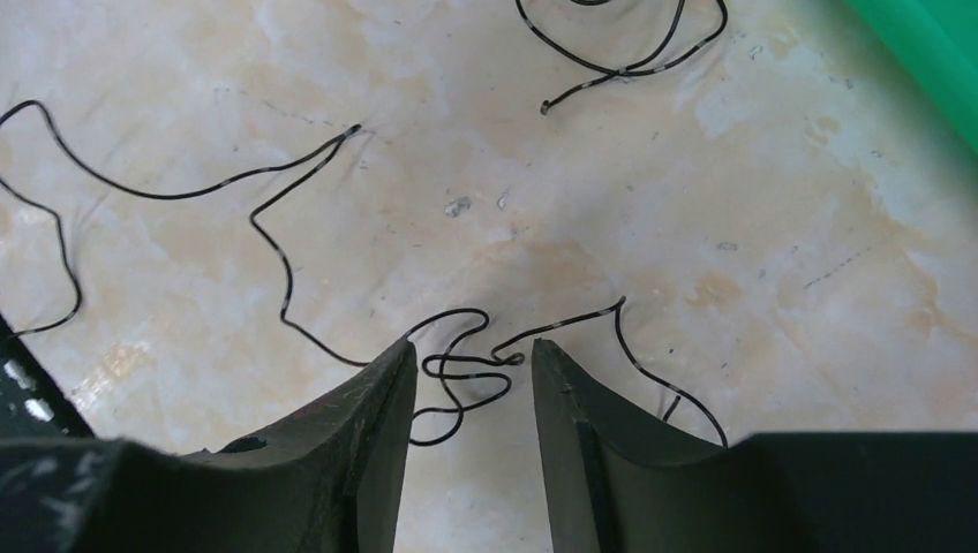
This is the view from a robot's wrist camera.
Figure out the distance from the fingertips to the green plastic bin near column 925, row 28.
I estimate 134 mm.
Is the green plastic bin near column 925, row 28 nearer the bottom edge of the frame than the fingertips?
No.
